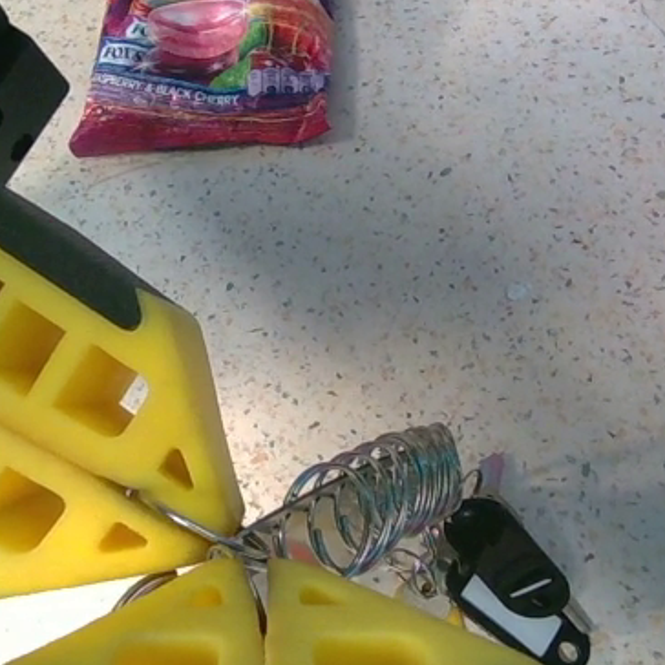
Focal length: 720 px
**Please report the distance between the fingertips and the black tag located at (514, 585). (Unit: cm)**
16.6

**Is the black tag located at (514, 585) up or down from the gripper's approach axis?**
down

